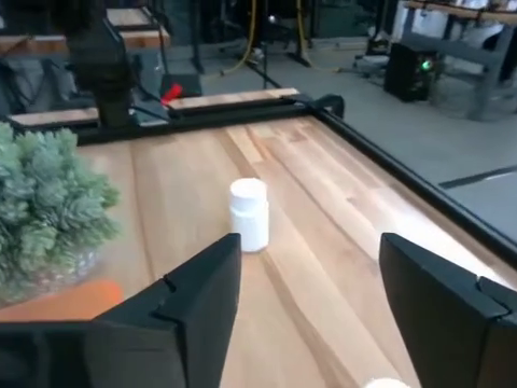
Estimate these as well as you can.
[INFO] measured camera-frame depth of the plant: 25.4 centimetres
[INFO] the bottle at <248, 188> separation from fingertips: 25.0 centimetres
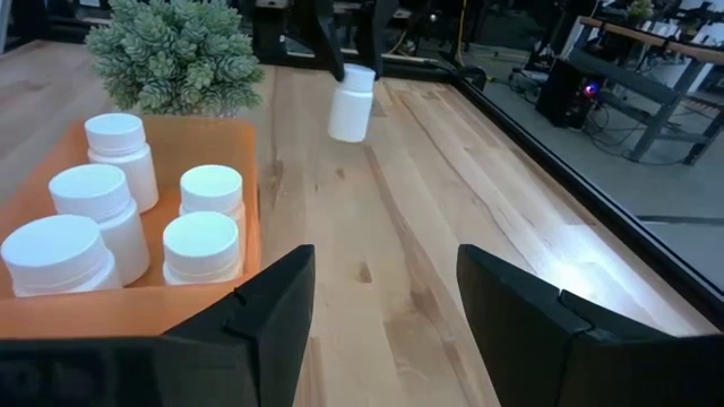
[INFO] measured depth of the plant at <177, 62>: 31.4 centimetres
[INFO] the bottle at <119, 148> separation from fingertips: 24.1 centimetres
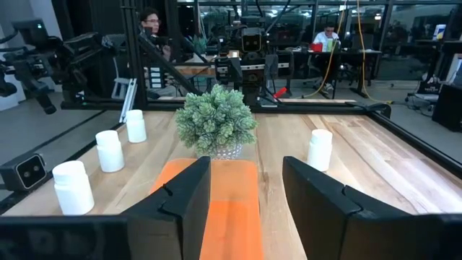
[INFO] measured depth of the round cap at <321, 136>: 42.3 centimetres
